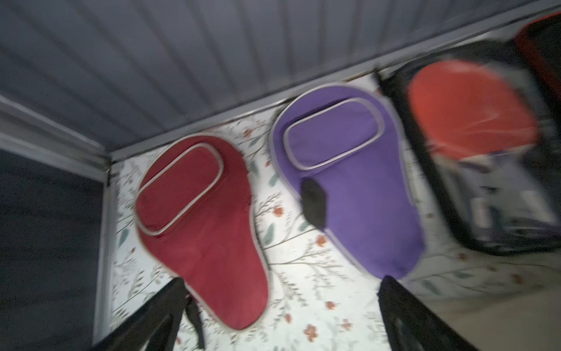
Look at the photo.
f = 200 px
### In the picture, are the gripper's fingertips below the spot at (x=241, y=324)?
No.

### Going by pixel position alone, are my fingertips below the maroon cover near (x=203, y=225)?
Yes.

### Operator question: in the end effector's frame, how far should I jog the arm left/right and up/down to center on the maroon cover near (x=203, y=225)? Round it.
It's 11 cm left and 10 cm down.

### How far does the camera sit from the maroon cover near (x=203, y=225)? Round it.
28 cm.

